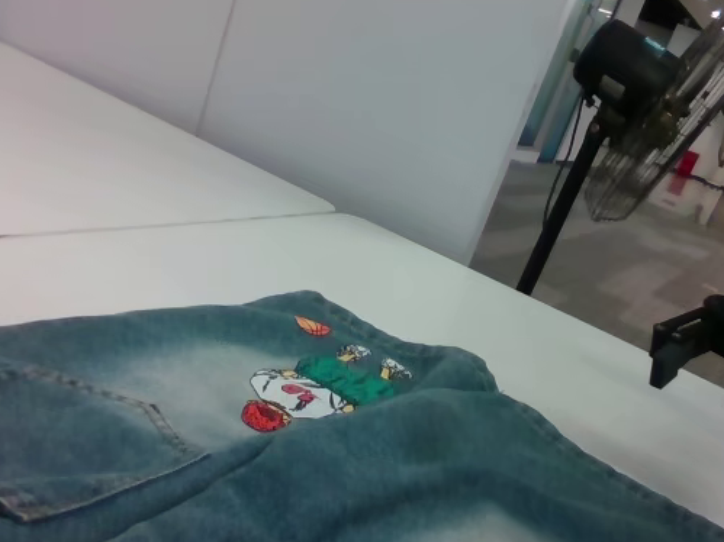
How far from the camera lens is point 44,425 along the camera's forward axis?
1.299ft

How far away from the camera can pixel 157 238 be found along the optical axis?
71.0cm

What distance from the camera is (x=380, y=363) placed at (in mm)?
621

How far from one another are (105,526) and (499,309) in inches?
22.78

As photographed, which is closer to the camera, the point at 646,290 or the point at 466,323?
the point at 466,323

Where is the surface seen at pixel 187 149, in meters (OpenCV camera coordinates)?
(-0.203, -0.141, 1.043)

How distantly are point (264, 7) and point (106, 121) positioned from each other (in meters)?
0.238

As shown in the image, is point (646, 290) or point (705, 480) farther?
point (646, 290)

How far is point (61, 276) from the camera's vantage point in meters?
0.575

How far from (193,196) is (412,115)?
30.1 cm

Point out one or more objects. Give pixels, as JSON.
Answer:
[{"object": "standing fan", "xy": [656, 103]}]

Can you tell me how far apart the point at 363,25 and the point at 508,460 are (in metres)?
0.684

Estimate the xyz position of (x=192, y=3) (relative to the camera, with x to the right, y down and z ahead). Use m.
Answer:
(-0.213, -0.338, 1.138)

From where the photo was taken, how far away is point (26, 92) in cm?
104.1

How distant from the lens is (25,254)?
0.588 metres

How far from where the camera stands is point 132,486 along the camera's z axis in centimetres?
34.2

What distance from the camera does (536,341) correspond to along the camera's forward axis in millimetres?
791

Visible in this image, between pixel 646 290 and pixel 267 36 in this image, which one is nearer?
pixel 267 36
